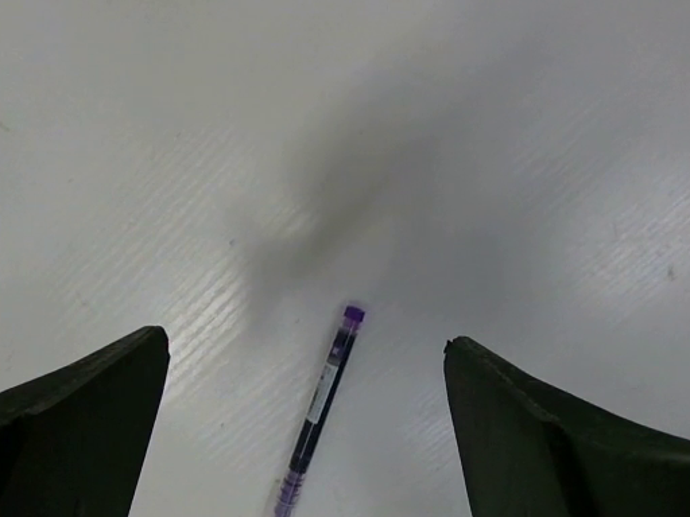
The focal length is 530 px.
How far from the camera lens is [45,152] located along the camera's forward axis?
24.2cm

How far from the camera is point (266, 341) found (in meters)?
0.25

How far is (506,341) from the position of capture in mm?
256

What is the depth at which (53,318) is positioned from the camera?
0.25 m

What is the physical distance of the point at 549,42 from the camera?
245 mm

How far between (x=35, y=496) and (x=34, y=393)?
0.02m

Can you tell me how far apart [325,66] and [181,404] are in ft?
0.57

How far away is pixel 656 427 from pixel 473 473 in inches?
7.62

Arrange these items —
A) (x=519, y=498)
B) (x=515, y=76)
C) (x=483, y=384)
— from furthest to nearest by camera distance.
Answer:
(x=515, y=76) → (x=483, y=384) → (x=519, y=498)

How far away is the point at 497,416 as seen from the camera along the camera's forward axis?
0.337 ft

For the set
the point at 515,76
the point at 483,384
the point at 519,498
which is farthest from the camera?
the point at 515,76

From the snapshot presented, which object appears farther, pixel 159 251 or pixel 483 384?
pixel 159 251

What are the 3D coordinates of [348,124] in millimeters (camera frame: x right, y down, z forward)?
(1, -61, 245)

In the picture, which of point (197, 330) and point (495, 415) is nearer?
point (495, 415)

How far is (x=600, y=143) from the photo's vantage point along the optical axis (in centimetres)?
25.0

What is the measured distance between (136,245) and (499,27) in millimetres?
194

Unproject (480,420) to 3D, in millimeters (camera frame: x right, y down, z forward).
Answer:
(29, 35, 114)

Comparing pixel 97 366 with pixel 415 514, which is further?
pixel 415 514

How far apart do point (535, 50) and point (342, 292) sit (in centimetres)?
14.0

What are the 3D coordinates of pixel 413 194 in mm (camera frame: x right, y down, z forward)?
(31, -29, 249)

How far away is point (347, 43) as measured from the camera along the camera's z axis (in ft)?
0.80

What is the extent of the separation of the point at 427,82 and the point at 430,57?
11 mm

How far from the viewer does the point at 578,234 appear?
9.95 inches
